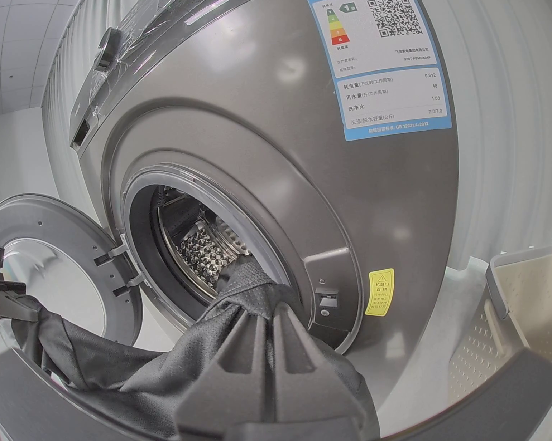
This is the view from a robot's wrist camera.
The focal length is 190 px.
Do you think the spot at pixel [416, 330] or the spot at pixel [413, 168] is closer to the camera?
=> The spot at pixel [413, 168] is closer to the camera.
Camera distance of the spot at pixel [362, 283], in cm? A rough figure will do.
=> It's roughly 14 cm from the lens.
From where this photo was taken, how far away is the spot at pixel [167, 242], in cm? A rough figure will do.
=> I'd say 38 cm.
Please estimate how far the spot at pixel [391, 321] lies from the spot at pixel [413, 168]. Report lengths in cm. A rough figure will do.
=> About 14 cm apart.
